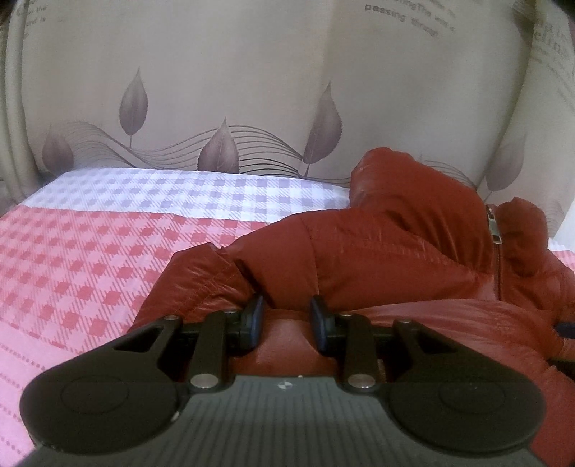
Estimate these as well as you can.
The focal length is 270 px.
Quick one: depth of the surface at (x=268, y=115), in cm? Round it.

about 31 cm

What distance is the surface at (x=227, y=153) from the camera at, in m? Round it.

about 0.34 m

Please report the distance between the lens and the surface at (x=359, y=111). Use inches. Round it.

about 11 in

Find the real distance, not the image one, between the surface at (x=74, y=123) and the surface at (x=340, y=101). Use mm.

about 393 mm

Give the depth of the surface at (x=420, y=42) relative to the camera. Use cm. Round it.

about 21 cm

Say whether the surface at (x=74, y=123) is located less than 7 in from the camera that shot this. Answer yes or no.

no

